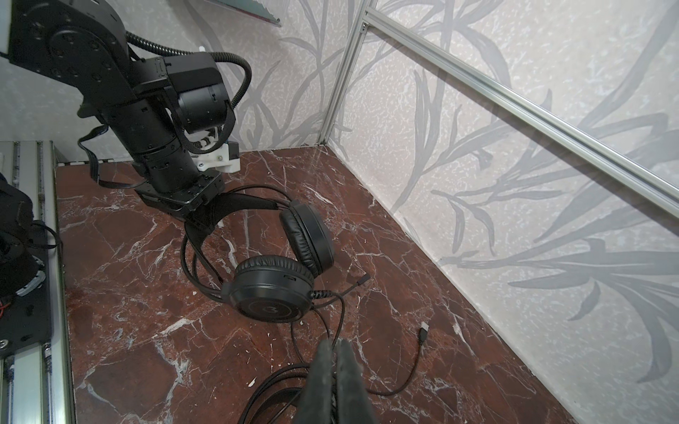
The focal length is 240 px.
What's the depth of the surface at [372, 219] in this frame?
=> about 70.6 cm
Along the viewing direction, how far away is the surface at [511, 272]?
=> about 57.1 cm
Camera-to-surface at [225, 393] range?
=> about 33.5 cm
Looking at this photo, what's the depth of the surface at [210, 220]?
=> about 37.5 cm
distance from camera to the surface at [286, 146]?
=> about 88.9 cm
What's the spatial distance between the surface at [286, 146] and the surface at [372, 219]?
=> about 42.4 cm
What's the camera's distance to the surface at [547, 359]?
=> about 54.8 cm
